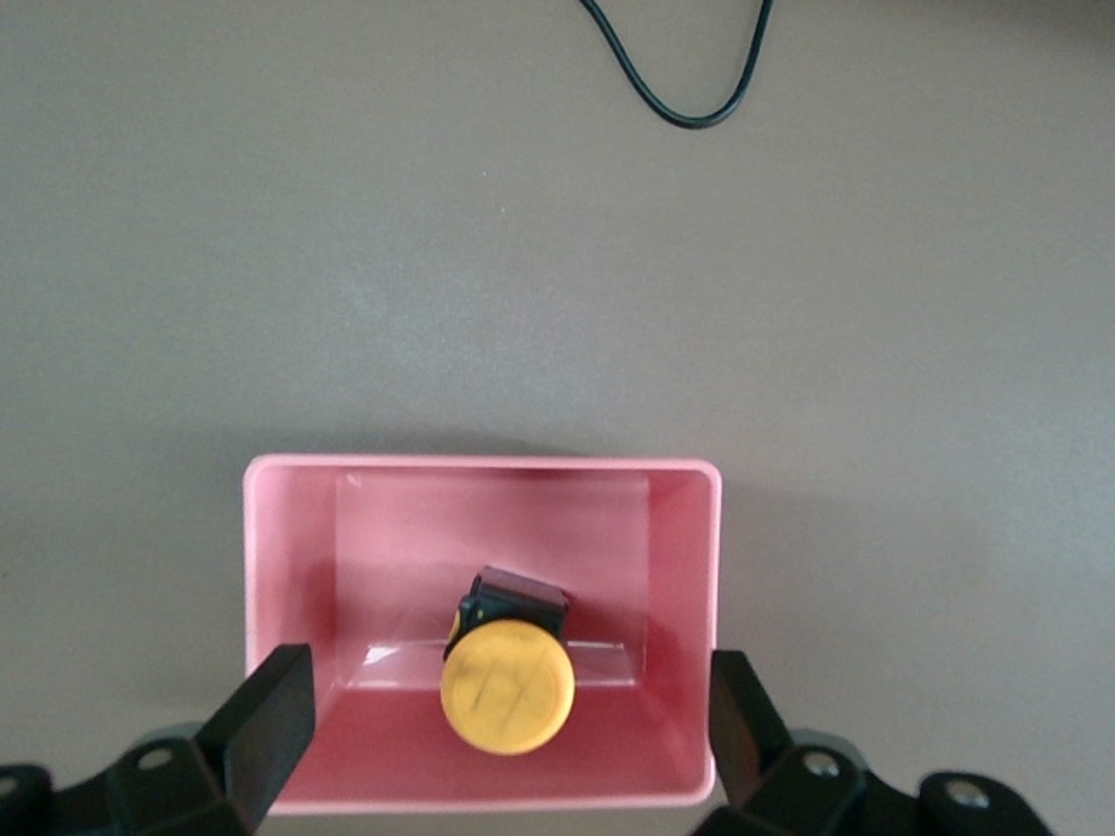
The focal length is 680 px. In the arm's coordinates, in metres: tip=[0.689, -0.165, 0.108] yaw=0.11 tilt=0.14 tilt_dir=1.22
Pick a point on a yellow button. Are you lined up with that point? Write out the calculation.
Yellow button: at (506, 685)
Where the gripper would land: (516, 623)
Error right in the picture ≈ -0.004 m
Error up in the picture ≈ -0.017 m
Picture right, in the arm's axes = (cos(yaw), sin(yaw)) = (cos(0.11), sin(0.11)) = (0.994, 0.110)
Picture up, in the arm's axes = (-sin(yaw), cos(yaw)) = (-0.110, 0.994)
Move = error right · picture right + error up · picture up = -0.004 · (0.994, 0.110) + (-0.017) · (-0.110, 0.994) = (-0.002, -0.017) m
Target = tip + move = (0.689, -0.165) + (-0.002, -0.017) = (0.687, -0.182) m
Distance to move = √((-0.002)² + (-0.017)²) = 0.017 m
Lined up (within 0.02 m)? 0.017 < 0.02, so yes
